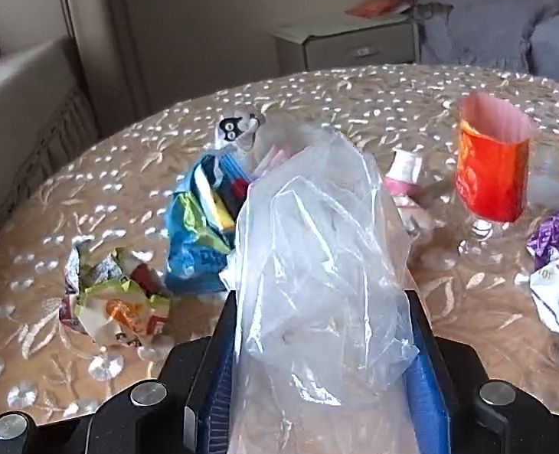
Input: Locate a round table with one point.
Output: column 470, row 325
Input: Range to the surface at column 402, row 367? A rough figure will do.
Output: Close to 0.09 m.
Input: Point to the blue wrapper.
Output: column 198, row 230
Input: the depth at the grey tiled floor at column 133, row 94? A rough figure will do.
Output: I don't see any grey tiled floor in this image.
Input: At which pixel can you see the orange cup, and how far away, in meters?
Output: column 493, row 164, 0.24 m
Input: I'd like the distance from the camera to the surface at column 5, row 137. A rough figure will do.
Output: I'd estimate 0.60 m.
